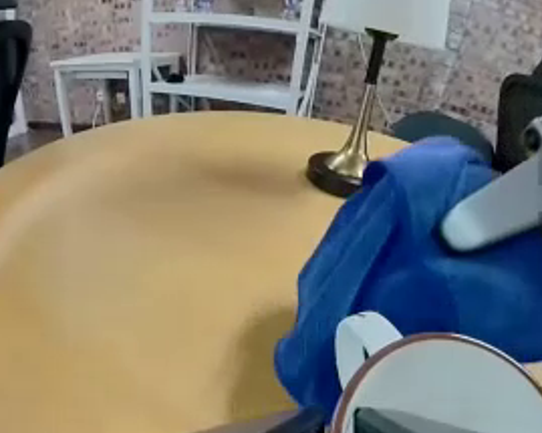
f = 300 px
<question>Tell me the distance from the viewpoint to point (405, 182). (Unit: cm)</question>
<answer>13.3</answer>
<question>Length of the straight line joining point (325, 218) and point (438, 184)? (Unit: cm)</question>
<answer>22.6</answer>
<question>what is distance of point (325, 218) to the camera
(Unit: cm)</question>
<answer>35.6</answer>
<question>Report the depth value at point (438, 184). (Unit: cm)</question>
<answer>13.1</answer>
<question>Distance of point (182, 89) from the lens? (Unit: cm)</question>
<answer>187.3</answer>
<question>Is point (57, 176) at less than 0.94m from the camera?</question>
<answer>yes</answer>
